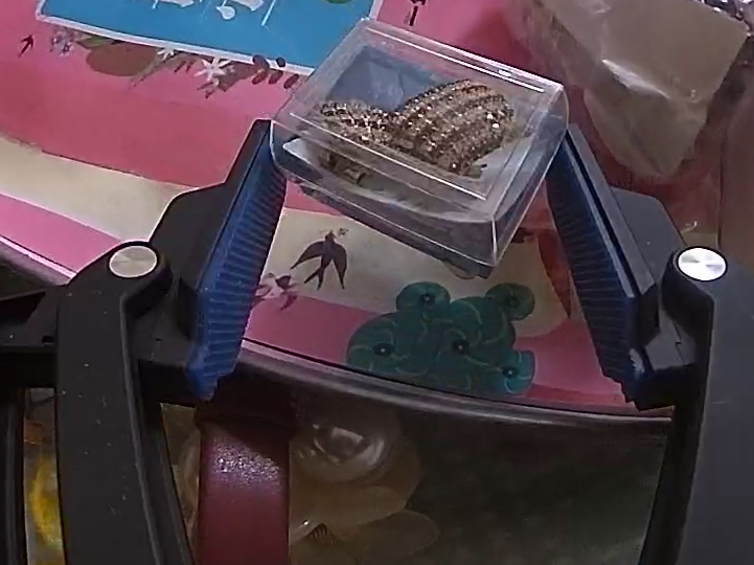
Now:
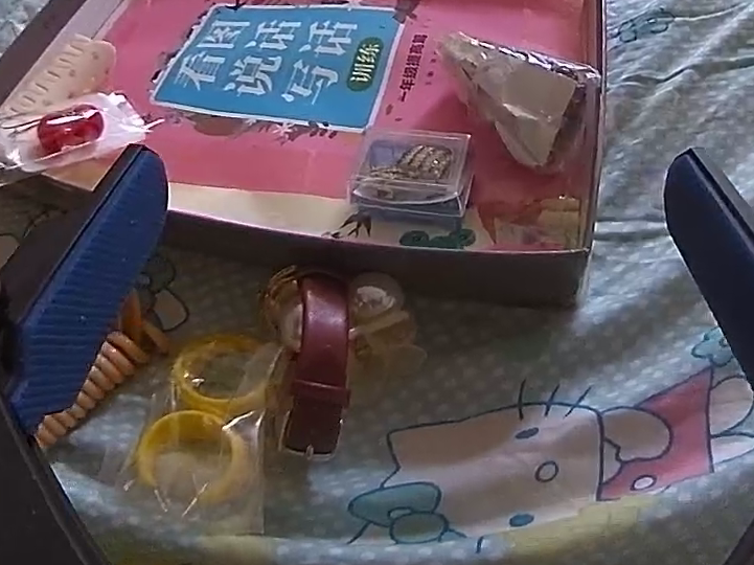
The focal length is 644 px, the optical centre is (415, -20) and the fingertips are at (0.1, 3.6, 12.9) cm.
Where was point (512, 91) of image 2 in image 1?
[620, 34]
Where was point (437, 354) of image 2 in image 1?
[457, 519]
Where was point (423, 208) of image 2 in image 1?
[429, 229]
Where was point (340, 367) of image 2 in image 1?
out of view
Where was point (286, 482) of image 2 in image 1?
out of view
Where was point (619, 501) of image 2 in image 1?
out of view
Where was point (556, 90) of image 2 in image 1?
[707, 39]
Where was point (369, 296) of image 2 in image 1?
[336, 437]
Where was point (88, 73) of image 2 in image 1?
out of view
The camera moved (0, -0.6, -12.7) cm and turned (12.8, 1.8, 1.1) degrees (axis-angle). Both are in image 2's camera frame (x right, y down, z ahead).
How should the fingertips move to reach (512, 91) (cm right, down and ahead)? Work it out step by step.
Same point in image 1: (620, 34)
Lens distortion: small
Without the rotation = (620, 34) rotated by (-12.8, -1.8, -1.1) degrees = (609, 179)
Parallax in x = 609 - 512 = 97 px
Pixels from centre = 609 - 415 = 194 px
Depth = (focal length × move right - pixels from centre × move ahead) / parallax = (644 × 0 - 194 × (-12.7)) / 97 = (0 - (-2463.8)) / 97 = 2463.8 / 97 = 25.4 cm
Right of the camera = (x - centre x) × depth / focal length = (512 - 415) × 25.4 / 644 = 3.8 cm
Down from the camera = (y - centre y) × depth / focal length = (91 - (-20)) × 25.4 / 644 = 4.4 cm
Offset = (right, down, depth) - fingertips = (3.8, 4.4, 25.4) - (0.1, 3.6, 12.9) = (3.7, 0.8, 12.5) cm
If I closed now, would that point be between the fingertips? no
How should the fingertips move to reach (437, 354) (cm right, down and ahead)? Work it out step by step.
Same point in image 1: (457, 519)
Lens distortion: too large to triangulate
Depth by eye ≈ 19.5 cm
Right of the camera ≈ 0.8 cm
Down from the camera ≈ 12.9 cm
Offset = (right, down, depth) - fingertips = (0.8, 12.9, 19.5) - (0.1, 3.6, 12.9) = (0.7, 9.3, 6.6) cm
If I closed now, would that point be between the fingertips? no
